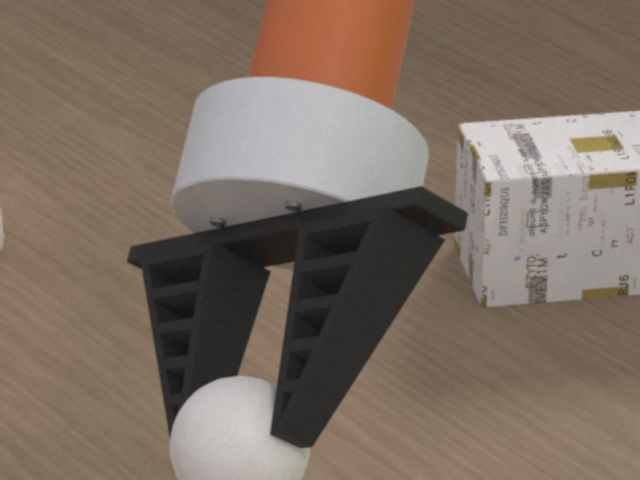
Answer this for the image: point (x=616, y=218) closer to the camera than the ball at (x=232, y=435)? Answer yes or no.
No.

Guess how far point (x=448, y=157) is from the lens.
129.0 centimetres.

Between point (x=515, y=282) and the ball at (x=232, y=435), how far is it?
52.3 centimetres.

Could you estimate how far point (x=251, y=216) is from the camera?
66.6 centimetres.

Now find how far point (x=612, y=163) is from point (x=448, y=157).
18.3 centimetres.

